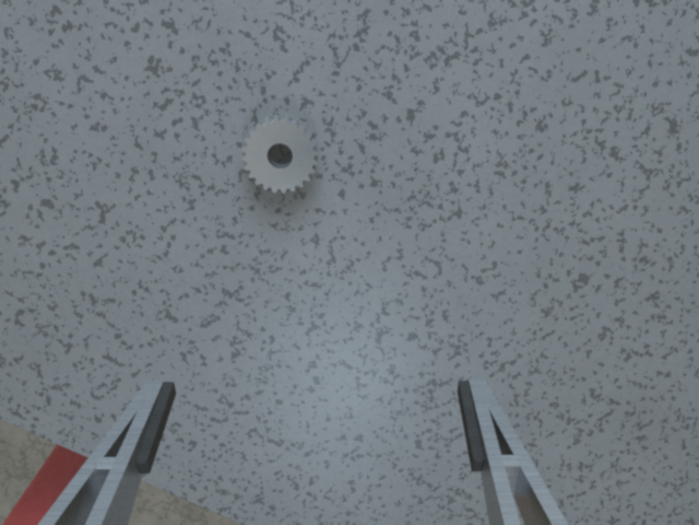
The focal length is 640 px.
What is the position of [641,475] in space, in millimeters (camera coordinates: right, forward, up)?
(211, 458, -153)

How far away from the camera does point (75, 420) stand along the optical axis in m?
0.432

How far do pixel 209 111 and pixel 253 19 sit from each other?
5.6 centimetres

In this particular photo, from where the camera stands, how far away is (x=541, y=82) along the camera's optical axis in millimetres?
368

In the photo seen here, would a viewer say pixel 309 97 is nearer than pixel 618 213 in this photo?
Yes

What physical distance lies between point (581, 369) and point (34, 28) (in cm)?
38.9

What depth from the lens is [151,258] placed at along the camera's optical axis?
0.397 meters

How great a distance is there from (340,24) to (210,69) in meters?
0.076

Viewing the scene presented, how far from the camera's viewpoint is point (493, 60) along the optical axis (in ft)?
1.192

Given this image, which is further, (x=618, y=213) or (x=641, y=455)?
(x=641, y=455)

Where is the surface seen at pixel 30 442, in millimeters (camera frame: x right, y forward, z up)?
(-746, 1529, -420)

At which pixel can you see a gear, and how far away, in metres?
[272,168], 0.366 metres

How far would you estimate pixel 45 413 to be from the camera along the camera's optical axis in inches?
16.92

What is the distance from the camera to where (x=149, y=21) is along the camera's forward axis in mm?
353

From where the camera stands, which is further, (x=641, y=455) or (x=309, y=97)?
(x=641, y=455)

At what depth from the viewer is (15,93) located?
0.364 m

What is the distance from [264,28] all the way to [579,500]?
0.385 m

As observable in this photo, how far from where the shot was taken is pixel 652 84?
36.9 cm
